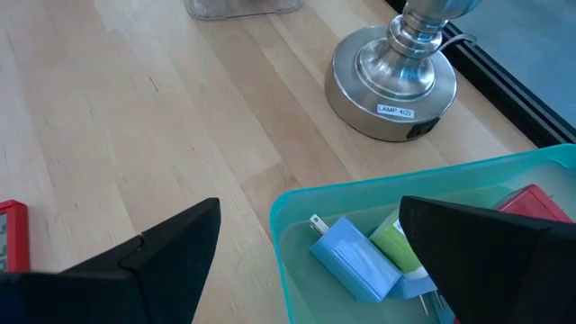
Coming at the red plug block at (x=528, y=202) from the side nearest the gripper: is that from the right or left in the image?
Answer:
Left.
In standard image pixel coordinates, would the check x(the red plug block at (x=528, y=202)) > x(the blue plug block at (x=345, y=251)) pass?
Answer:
Yes.
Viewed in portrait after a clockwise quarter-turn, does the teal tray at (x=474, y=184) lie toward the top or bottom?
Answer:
Bottom.
